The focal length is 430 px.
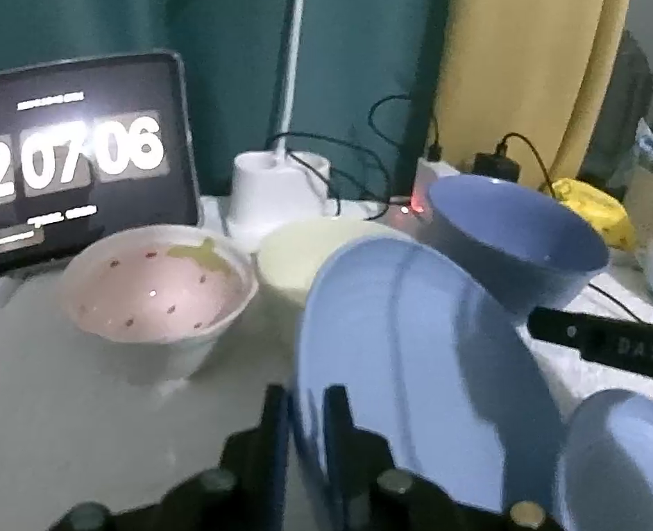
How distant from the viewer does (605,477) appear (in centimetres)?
18.8

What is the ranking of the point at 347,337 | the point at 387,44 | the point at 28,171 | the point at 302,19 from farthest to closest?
the point at 387,44, the point at 302,19, the point at 28,171, the point at 347,337

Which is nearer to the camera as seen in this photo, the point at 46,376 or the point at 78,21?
the point at 46,376

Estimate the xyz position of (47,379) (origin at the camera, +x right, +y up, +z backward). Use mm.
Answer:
(-176, -70, -221)

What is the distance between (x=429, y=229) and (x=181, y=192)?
0.703ft

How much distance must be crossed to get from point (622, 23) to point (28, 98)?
2.076ft

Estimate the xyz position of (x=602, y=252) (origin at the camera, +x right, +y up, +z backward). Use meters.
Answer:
(0.233, 0.015, -0.306)

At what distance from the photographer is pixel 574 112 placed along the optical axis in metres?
0.45

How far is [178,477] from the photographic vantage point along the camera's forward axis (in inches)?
7.43

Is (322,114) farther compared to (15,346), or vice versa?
(322,114)

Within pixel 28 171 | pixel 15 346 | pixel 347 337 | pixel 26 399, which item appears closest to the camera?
pixel 347 337

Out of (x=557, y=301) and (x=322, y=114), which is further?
(x=322, y=114)

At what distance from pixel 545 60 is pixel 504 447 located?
417 mm

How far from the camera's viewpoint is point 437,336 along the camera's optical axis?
0.21m

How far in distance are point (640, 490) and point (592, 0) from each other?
0.48 m

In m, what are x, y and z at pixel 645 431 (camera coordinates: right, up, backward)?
(0.214, -0.104, -0.208)

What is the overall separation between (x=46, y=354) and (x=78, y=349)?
2.4cm

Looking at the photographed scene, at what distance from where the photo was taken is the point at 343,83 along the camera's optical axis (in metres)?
0.41

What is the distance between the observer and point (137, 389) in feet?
0.76

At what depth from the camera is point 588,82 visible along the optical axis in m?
0.42

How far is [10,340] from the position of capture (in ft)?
0.79

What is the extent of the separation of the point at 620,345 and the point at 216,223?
36.0 centimetres

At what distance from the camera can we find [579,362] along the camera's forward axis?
30.5 cm
